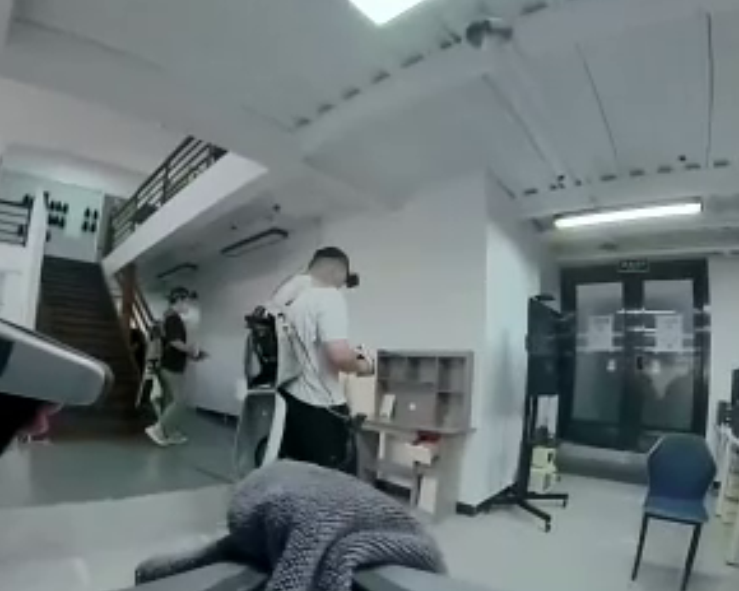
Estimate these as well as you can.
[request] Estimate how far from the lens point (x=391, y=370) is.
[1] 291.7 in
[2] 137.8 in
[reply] [2] 137.8 in
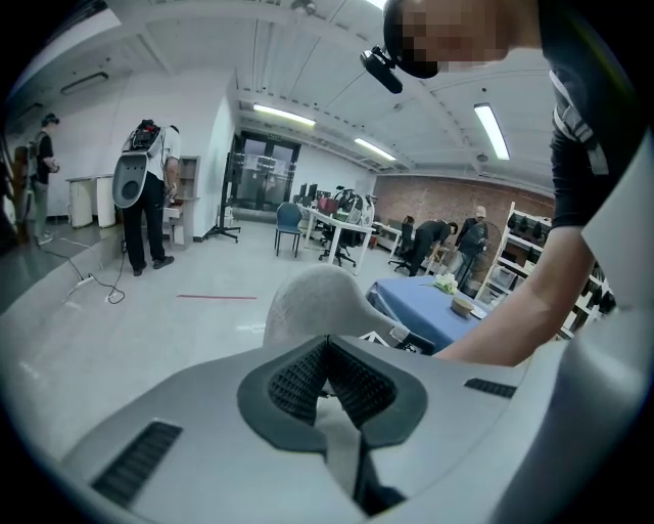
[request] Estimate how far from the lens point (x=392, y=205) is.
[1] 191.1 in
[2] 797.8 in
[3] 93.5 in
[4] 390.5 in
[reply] [1] 191.1 in
